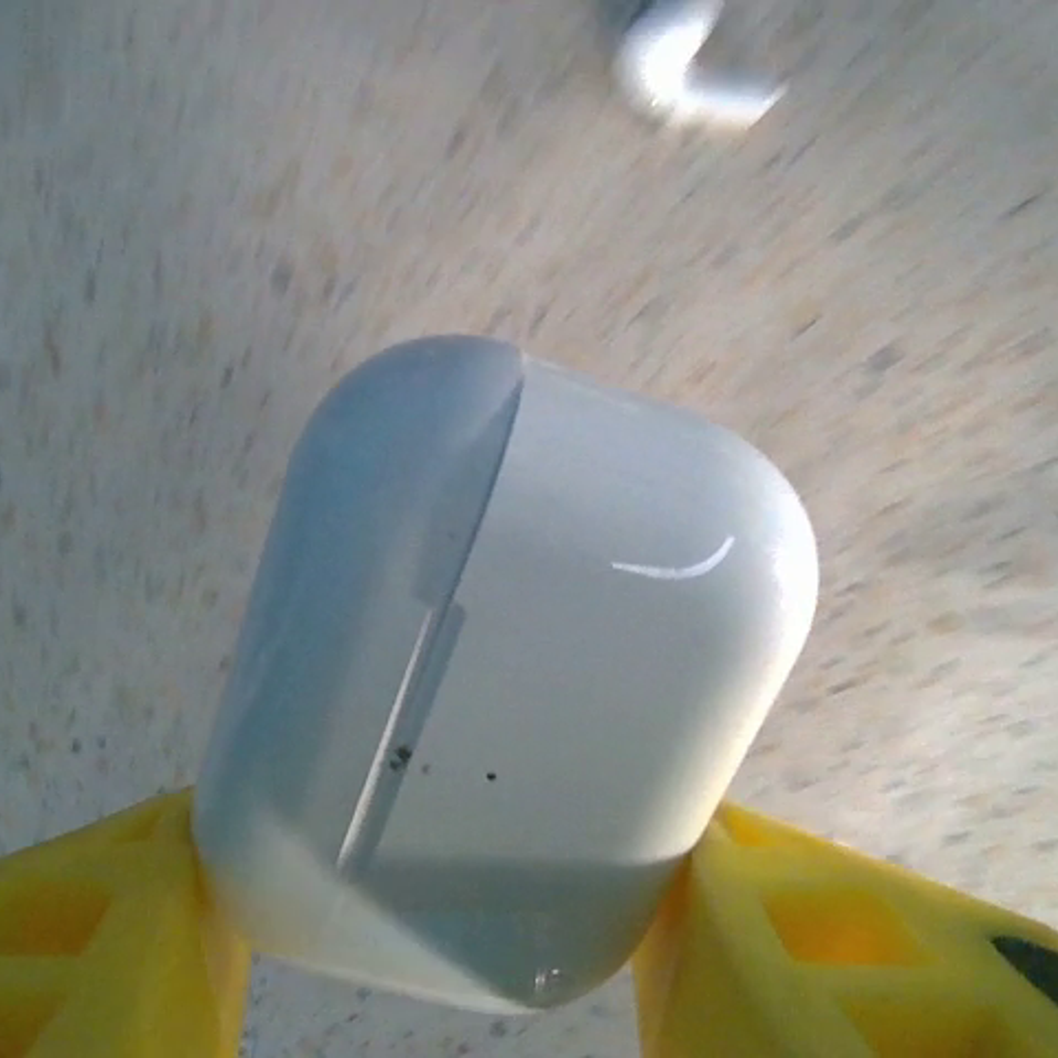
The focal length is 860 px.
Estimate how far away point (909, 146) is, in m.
0.164
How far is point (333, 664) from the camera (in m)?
0.065
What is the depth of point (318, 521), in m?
0.066
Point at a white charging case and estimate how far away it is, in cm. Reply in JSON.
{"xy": [532, 607], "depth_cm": 6.4}
